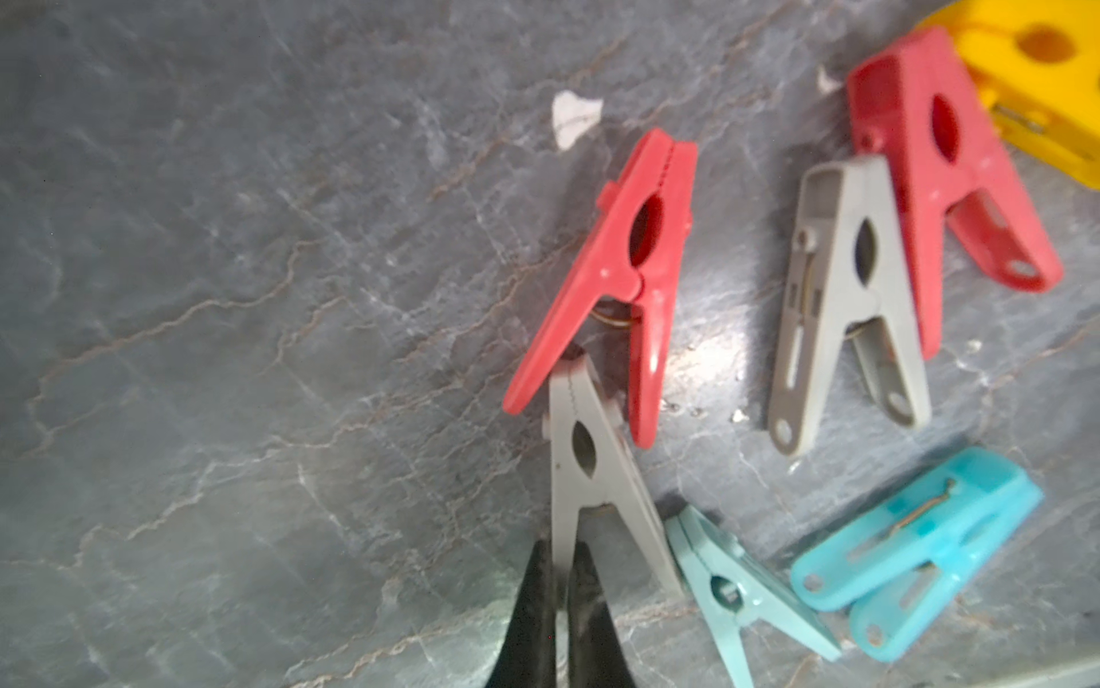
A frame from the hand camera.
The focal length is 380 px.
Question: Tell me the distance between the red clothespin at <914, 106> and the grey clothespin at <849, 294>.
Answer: About 3.0 cm.

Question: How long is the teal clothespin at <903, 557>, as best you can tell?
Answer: About 4.9 cm.

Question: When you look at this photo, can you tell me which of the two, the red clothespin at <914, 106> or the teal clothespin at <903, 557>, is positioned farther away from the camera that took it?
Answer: The teal clothespin.

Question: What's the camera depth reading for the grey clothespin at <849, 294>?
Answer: About 7.1 cm.

